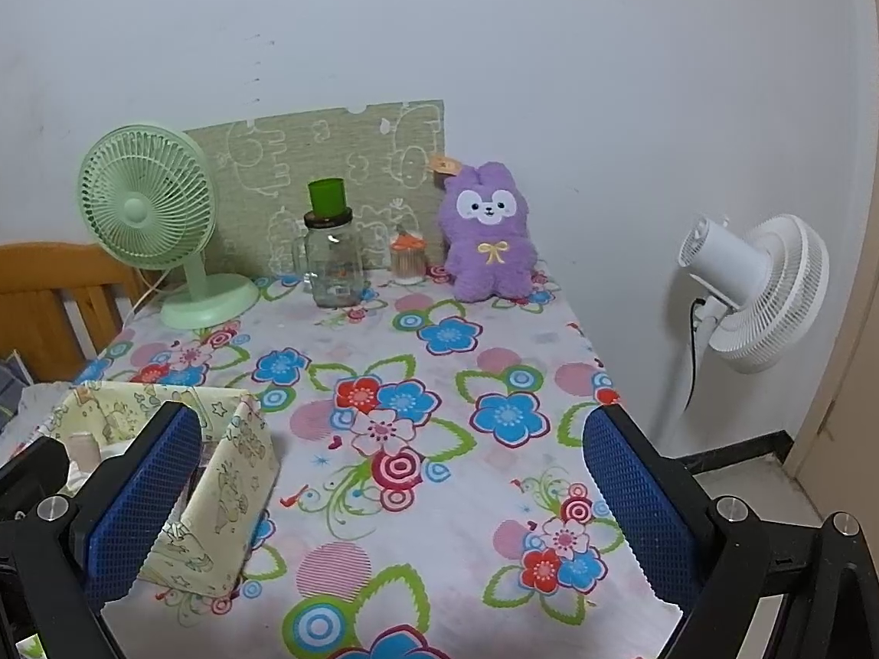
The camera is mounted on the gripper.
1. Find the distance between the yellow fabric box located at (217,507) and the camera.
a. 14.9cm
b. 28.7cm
b.
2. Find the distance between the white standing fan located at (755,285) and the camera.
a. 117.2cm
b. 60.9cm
b.
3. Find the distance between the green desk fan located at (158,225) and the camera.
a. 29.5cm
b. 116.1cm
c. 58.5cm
c.
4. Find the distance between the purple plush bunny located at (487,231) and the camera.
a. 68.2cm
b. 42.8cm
a.
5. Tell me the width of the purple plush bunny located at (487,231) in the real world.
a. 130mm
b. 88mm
a.
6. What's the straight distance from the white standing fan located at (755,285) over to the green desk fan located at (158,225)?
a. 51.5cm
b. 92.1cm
b.
